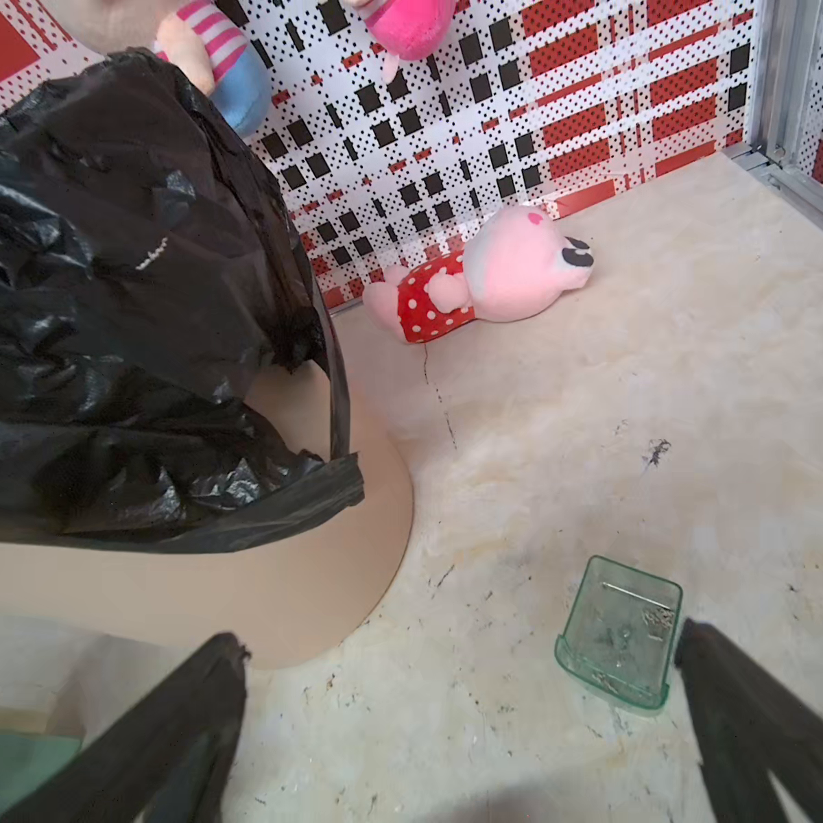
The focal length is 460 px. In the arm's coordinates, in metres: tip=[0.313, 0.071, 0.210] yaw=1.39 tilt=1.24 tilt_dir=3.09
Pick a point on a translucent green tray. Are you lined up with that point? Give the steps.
Translucent green tray: pixel (614, 641)
Spot straight below the gripper: (596, 789)
Error right in the image ≈ 0.023 m
Error up in the image ≈ 0.063 m
Image right, in the arm's axes = (cos(yaw), sin(yaw)) = (cos(1.39), sin(1.39)) = (0.180, 0.984)
Image up, in the arm's axes = (-sin(yaw), cos(yaw)) = (-0.984, 0.180)
Move = error right × image right + error up × image up = 0.023 × (0.180, 0.984) + 0.063 × (-0.984, 0.180) = (-0.058, 0.034) m
New position = tip + move = (0.313, 0.071) + (-0.058, 0.034) = (0.255, 0.105) m
Length of the move = √((-0.058)² + 0.034²) = 0.067 m
Lined up (within 0.02 m)? 0.067 ≥ 0.02, so no
